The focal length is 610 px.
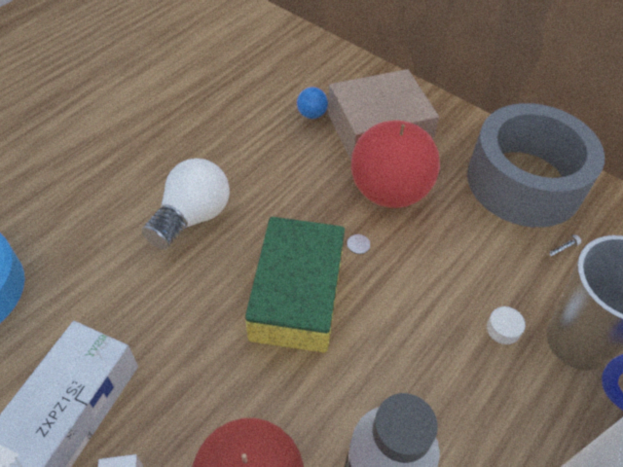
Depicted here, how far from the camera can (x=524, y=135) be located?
0.56 m

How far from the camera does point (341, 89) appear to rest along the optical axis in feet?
1.86

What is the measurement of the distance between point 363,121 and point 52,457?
357 mm

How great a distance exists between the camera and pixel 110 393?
1.337 ft

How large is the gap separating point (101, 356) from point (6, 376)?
0.08 metres

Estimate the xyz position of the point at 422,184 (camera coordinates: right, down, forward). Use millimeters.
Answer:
(90, -40, 489)

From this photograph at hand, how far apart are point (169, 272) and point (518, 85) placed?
1.861 feet

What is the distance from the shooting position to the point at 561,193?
48.7 cm

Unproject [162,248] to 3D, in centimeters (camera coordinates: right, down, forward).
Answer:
(-11.7, 1.2, 47.7)

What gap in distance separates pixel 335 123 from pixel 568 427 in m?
0.33

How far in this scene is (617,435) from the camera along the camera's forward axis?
265mm

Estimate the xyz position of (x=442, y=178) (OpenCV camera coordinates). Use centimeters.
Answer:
(12.0, -5.0, 55.4)

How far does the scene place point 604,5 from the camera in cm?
68.3

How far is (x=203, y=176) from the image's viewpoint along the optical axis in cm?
47.9

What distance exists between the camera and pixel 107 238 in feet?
1.65

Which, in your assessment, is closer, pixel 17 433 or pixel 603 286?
pixel 17 433

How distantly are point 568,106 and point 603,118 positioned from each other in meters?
0.05

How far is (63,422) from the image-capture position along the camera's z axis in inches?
14.74
